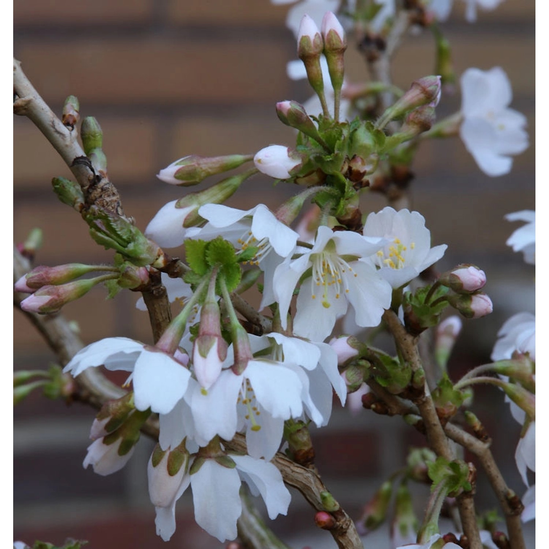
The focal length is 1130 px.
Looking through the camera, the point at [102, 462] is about 24.4 centimeters away.
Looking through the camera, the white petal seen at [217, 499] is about 22.8 centimeters away.
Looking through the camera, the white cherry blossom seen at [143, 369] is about 21.4 centimeters away.
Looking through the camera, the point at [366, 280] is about 23.9 centimeters away.
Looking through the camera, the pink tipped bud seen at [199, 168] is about 25.3 centimeters away.
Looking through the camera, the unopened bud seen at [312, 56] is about 25.4 centimeters away.
